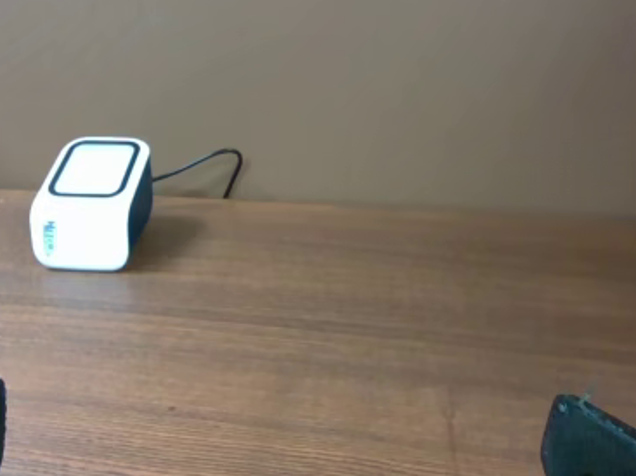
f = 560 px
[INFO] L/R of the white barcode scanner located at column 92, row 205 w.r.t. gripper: left
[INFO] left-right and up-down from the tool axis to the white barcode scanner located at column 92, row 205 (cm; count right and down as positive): (-15.9, 12.3)
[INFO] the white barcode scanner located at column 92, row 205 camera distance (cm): 48.6
